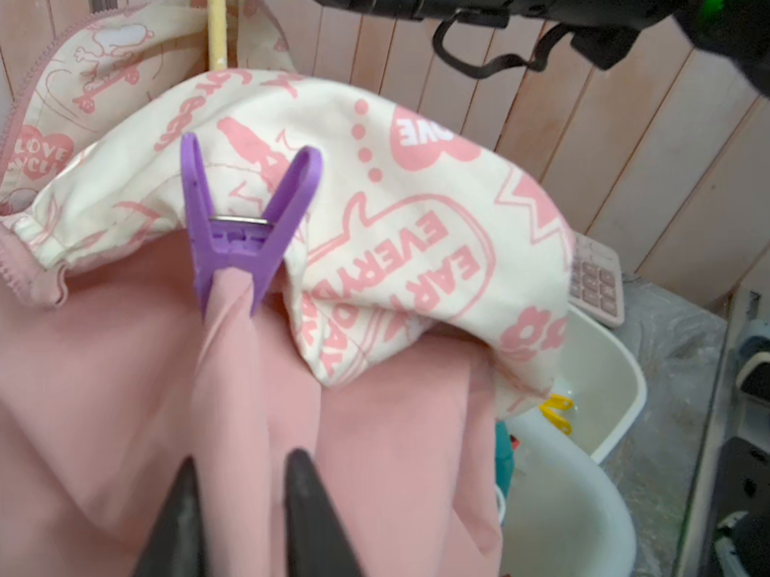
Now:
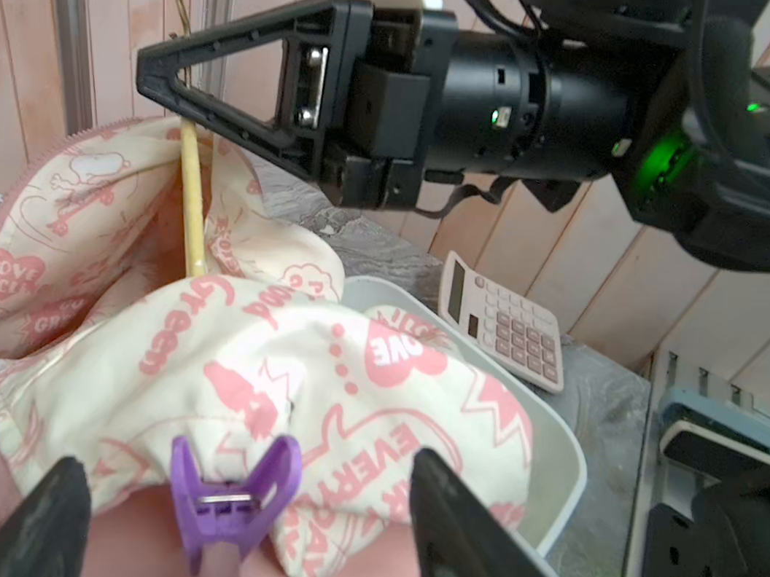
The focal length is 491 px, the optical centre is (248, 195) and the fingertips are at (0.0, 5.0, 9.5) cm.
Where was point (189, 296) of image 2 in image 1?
[206, 85]
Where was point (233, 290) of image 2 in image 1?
[251, 75]
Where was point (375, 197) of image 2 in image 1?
out of view
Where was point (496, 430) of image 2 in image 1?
[533, 227]
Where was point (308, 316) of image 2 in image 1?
[330, 90]
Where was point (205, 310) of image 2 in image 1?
[221, 90]
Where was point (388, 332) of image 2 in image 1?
[416, 116]
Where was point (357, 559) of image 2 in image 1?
[379, 372]
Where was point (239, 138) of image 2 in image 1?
out of view
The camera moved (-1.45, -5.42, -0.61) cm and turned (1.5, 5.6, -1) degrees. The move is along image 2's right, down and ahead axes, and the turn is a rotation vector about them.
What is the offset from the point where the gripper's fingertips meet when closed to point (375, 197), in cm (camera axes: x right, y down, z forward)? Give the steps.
Match in image 1: out of view, so can't triangulate
Depth ≈ 18.1 cm
Right of the camera = (x − centre x) × depth / focal length = (375 − 248) × 18.1 / 491 = 4.7 cm
Down from the camera = (y − centre y) × depth / focal length = (197 − 195) × 18.1 / 491 = 0.1 cm
Offset = (right, down, depth) − fingertips = (4.7, 0.1, 18.1) − (0.0, 5.0, 9.5) = (4.7, -4.9, 8.6) cm
Is that point where the fingertips would close? no
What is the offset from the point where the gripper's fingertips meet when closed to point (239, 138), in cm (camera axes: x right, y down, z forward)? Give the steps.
Match in image 1: out of view, so can't triangulate
Depth ≈ 19.0 cm
Right of the camera = (x − centre x) × depth / focal length = (239 − 248) × 19.0 / 491 = -0.3 cm
Down from the camera = (y − centre y) × depth / focal length = (138 − 195) × 19.0 / 491 = -2.2 cm
Offset = (right, down, depth) − fingertips = (-0.3, -2.2, 19.0) − (0.0, 5.0, 9.5) = (-0.3, -7.2, 9.5) cm
Is that point where the fingertips would close? no
